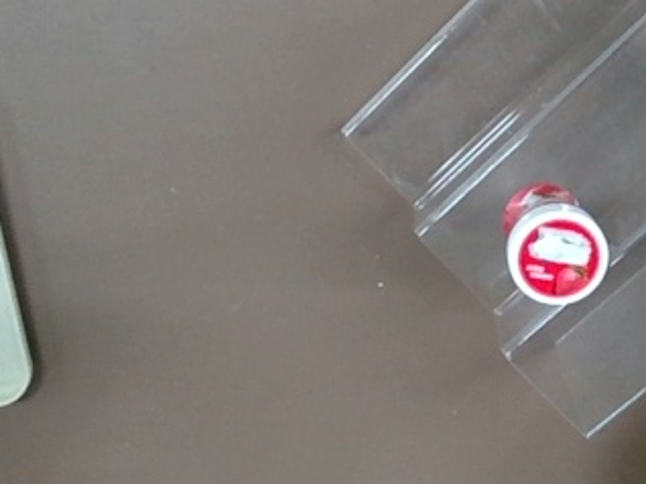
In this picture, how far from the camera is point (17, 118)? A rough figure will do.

About 626 millimetres.

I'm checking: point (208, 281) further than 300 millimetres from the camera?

Yes.

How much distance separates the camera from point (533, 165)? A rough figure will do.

About 555 millimetres.

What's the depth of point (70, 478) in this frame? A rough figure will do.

About 707 millimetres.

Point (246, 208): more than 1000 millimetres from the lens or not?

No.

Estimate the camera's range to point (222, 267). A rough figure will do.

About 630 millimetres.

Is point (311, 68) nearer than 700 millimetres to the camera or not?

Yes.

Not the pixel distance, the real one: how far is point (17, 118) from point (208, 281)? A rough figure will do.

About 180 millimetres.

